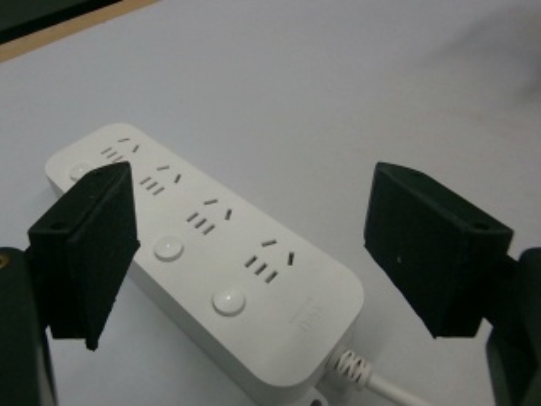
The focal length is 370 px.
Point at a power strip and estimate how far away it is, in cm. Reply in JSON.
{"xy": [262, 298], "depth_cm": 16.3}
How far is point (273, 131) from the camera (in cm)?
29.8
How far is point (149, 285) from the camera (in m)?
0.19
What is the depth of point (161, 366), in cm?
17.5
